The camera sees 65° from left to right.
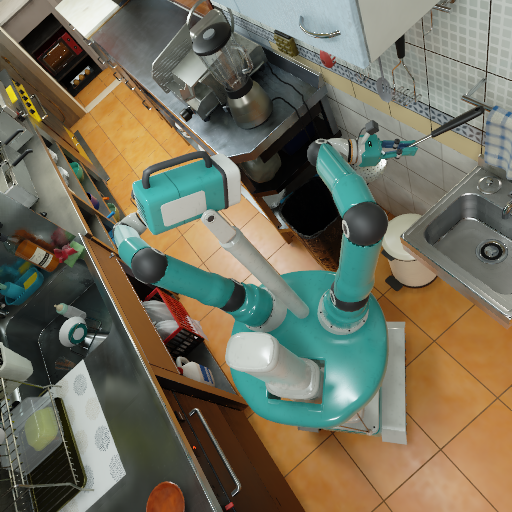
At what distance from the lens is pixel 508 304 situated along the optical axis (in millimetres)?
1101

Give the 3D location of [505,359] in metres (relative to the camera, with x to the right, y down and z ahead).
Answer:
(1.136, 0.471, 1.829)

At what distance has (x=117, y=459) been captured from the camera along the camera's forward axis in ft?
4.59

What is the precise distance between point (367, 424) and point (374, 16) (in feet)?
5.11

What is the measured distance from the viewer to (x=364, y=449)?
190.3cm

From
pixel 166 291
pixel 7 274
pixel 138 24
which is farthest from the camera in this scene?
pixel 138 24

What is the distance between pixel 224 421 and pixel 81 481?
649 millimetres

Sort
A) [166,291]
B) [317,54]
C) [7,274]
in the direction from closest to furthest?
[317,54], [7,274], [166,291]

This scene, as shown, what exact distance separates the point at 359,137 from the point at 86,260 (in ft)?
4.79

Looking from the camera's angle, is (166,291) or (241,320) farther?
(166,291)

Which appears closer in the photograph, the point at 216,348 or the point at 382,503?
the point at 382,503

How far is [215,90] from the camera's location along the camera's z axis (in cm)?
190.8

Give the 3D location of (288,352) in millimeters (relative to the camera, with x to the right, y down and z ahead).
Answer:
(86, 255, 1061)

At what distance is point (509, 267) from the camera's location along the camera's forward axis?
1256 millimetres

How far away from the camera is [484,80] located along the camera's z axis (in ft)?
3.43

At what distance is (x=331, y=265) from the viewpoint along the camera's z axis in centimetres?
218.9

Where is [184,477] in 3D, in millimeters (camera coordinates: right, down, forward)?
(-227, 703, 1275)

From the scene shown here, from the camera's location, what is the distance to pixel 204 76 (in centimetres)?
184.4

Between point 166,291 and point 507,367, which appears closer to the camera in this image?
point 507,367

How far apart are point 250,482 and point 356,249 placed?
3.950 feet

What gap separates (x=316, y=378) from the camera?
3.947 ft

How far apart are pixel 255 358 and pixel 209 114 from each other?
4.838 feet

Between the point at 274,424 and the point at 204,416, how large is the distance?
0.56 metres
